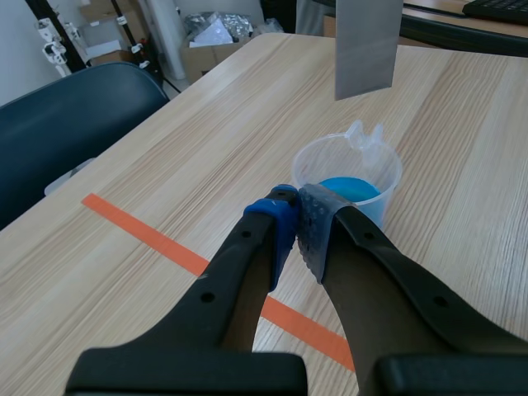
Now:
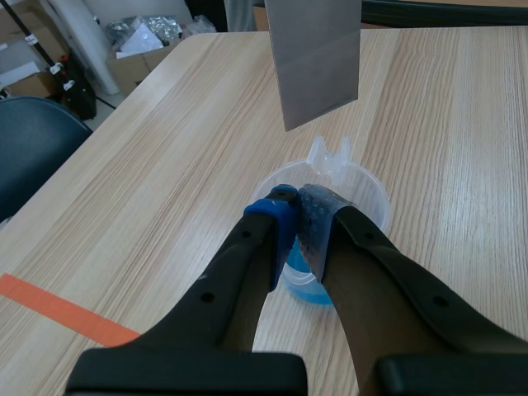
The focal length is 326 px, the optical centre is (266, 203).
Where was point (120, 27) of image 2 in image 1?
[197, 20]
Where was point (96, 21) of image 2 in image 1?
[178, 11]
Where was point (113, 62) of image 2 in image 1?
[185, 50]
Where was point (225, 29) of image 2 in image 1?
[293, 32]
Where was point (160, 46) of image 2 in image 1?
[230, 42]
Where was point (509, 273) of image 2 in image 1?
[497, 256]
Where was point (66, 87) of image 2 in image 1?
[141, 66]
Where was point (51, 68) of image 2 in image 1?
[132, 48]
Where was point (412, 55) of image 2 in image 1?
[459, 75]
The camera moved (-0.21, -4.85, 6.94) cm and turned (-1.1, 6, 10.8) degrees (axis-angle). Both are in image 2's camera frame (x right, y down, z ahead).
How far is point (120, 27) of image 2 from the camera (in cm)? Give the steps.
Match in image 1: (197, 20)
Lens distortion: small
With the camera's turn undone = (197, 20) rotated by (1.1, -6, -10.8) degrees = (124, 26)
Parallax in x = 124 − 120 = 4 px, too small to triangulate
Depth ≈ 185.8 cm
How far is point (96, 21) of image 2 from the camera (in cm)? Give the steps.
Match in image 1: (178, 11)
Lens distortion: small
With the camera's turn undone = (178, 11) rotated by (1.1, -6, -10.8) degrees = (102, 19)
Parallax in x = 102 − 96 = 6 px, too small to triangulate
Depth ≈ 191.9 cm
